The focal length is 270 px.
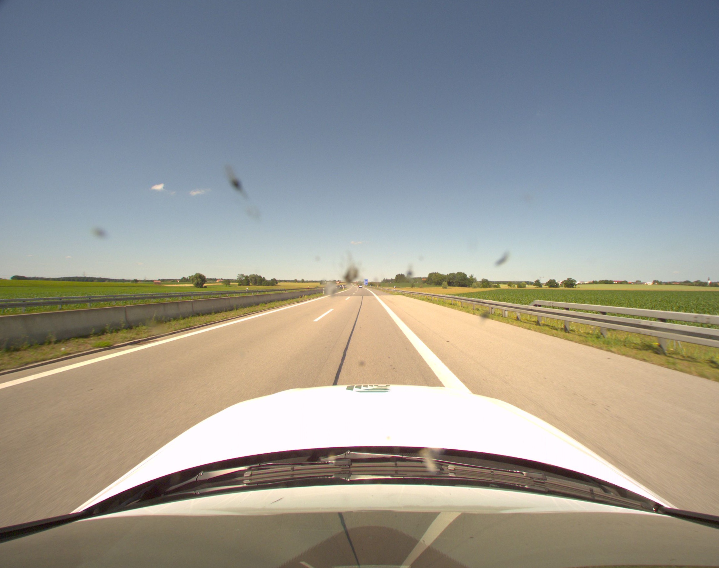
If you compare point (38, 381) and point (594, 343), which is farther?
point (594, 343)

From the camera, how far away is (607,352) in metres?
5.77

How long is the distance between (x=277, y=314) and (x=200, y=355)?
8.85 m

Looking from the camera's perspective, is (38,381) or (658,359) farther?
(658,359)

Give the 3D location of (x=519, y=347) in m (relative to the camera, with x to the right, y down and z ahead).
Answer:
(3.65, 1.52, 6.33)

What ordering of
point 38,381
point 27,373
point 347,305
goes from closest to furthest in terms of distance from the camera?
point 38,381 → point 27,373 → point 347,305

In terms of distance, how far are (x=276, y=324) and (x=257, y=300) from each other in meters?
10.3

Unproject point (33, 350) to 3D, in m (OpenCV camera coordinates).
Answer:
(-7.70, 1.56, 6.27)

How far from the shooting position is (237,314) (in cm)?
1466

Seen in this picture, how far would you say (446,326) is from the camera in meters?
9.77

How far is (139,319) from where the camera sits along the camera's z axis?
386 inches

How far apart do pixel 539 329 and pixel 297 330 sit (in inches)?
317

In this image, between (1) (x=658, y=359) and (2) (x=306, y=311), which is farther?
(2) (x=306, y=311)

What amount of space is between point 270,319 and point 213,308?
13.6 ft

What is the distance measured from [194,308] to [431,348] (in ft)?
38.7

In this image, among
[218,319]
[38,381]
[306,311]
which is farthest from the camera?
[306,311]

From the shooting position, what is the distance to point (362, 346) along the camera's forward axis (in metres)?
6.72

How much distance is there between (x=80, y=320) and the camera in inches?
308

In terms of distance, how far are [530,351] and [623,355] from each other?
1677 mm

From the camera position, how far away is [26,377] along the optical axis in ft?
15.7

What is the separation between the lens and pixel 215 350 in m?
6.61

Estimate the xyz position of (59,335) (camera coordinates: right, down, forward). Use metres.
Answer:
(-7.74, 1.33, 6.83)

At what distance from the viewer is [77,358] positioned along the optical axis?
6.33 m
